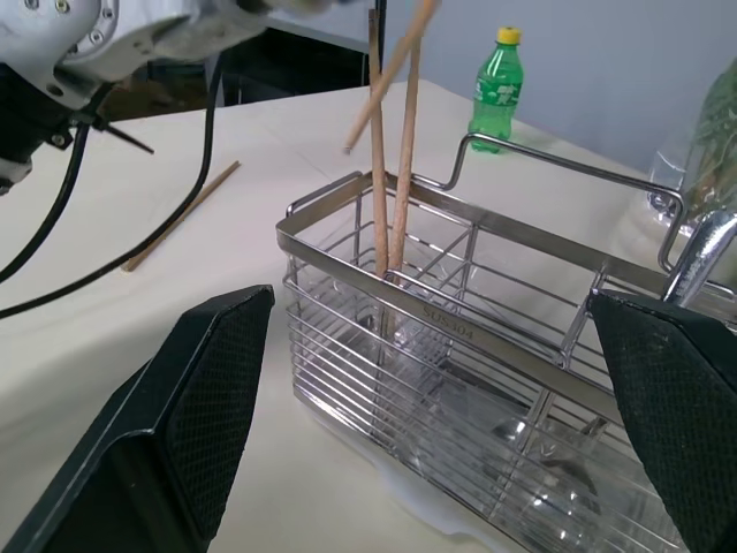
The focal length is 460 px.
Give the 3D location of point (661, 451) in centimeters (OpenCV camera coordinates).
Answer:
(5.0, 2.9, 7.5)

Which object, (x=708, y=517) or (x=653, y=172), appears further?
(x=653, y=172)

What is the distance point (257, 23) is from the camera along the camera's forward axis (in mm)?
221

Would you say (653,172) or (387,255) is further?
(653,172)

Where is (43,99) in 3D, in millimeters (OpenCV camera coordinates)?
(-156, -87, 218)

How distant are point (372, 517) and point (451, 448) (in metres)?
0.064

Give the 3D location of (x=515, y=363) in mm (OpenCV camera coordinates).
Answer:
(55, 31, 165)

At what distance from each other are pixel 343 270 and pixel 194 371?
5.48 inches

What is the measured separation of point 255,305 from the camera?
9.2 cm

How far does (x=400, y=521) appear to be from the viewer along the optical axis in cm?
25.2

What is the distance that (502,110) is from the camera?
635 millimetres

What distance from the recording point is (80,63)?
0.687 feet

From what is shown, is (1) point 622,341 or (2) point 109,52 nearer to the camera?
(1) point 622,341

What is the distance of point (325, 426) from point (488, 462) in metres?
0.115

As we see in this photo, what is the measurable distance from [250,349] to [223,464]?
0.87 inches

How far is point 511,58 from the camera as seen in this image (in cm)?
60.3

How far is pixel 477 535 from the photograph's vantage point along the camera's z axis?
246 mm

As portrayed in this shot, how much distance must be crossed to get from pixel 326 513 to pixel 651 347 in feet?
0.733

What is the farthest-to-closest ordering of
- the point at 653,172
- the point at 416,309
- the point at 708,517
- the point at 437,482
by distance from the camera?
the point at 653,172, the point at 437,482, the point at 416,309, the point at 708,517

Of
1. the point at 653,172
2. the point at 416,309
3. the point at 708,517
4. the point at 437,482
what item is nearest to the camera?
the point at 708,517

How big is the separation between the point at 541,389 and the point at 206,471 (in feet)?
0.444

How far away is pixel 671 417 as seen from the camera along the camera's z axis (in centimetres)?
7.2

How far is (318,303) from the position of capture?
0.755ft
